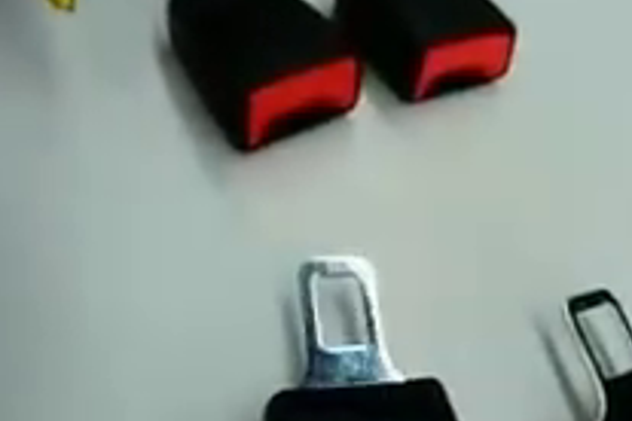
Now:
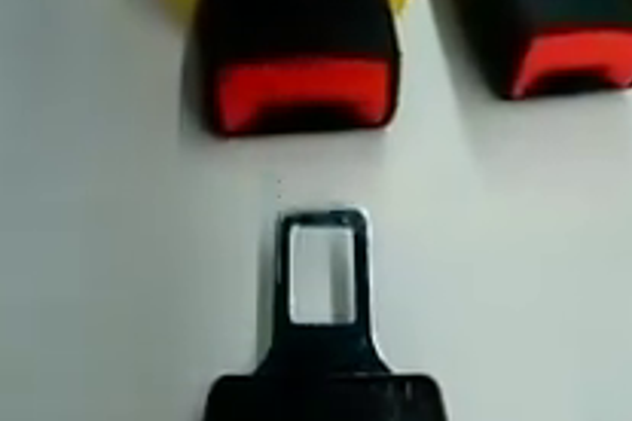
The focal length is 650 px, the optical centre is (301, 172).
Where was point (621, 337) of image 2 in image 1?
[535, 252]
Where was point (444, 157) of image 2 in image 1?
[368, 151]
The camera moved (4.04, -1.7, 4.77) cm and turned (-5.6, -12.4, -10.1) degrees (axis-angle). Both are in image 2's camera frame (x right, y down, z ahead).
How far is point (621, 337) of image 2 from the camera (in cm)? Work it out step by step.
Match in image 1: (535, 252)
Lens distortion: too large to triangulate
Estimated depth ≈ 15.1 cm
